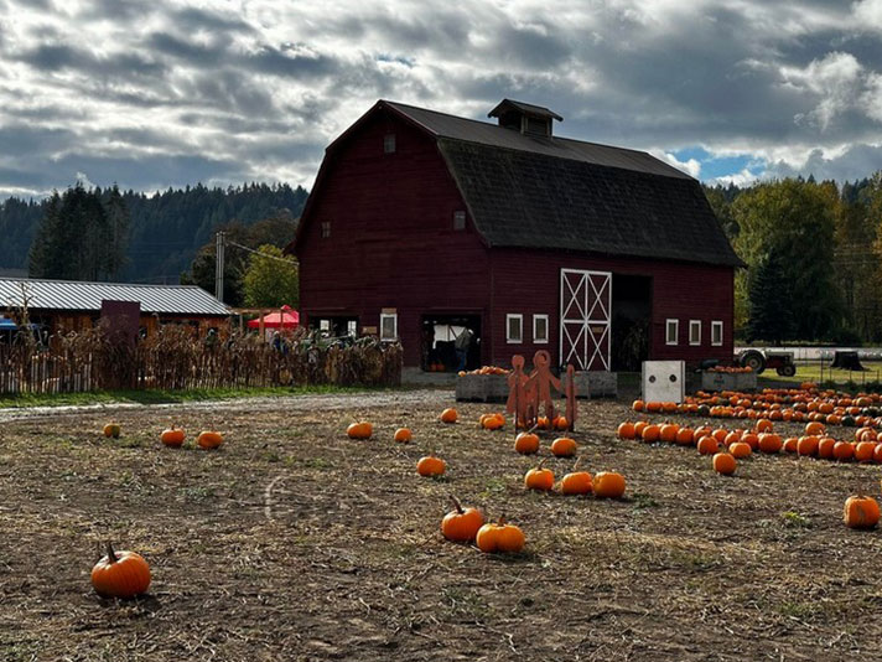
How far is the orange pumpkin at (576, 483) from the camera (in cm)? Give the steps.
Edges: (559, 483), (592, 483)
Actual size ~ 29.7 cm
Size in the image = 592 - 559 = 33 px
Focal length ~ 1070 px
Depth = focal length * actual size / size in the image = 1070 * 29.7 / 33 = 963.0 cm
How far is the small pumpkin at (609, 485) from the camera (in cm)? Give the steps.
Edges: (592, 485), (626, 485)
Actual size ~ 29.6 cm
Size in the image = 626 - 592 = 34 px
Depth = focal length * actual size / size in the image = 1070 * 29.6 / 34 = 931.5 cm
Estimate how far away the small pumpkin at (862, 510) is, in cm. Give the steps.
Edges: (843, 512), (881, 512)
Actual size ~ 28.8 cm
Size in the image = 881 - 843 = 38 px
Depth = focal length * actual size / size in the image = 1070 * 28.8 / 38 = 810.9 cm
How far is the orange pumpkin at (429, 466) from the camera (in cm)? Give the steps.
Edges: (415, 466), (446, 466)
Actual size ~ 31.1 cm
Size in the image = 446 - 415 = 31 px
Depth = focal length * actual size / size in the image = 1070 * 31.1 / 31 = 1073.5 cm
